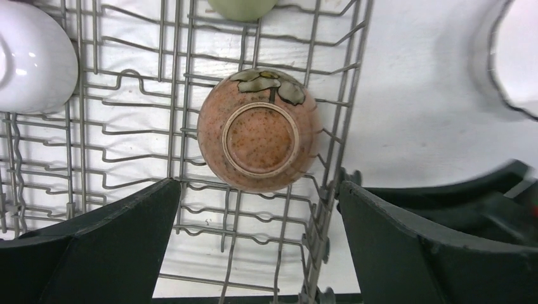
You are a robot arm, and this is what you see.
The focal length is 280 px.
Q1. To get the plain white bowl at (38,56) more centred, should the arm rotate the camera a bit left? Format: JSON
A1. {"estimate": "yes"}

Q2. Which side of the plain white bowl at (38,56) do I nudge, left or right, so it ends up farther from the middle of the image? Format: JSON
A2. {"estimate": "right"}

